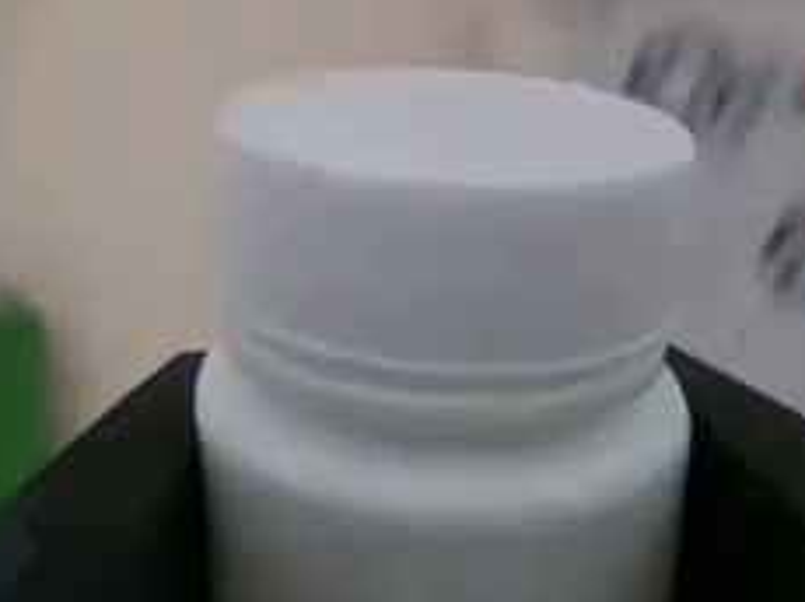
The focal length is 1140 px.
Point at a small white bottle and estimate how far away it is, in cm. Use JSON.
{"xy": [442, 407], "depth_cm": 7.6}
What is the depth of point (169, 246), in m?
0.298
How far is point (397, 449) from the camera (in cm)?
7.8
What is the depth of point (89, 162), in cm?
31.0
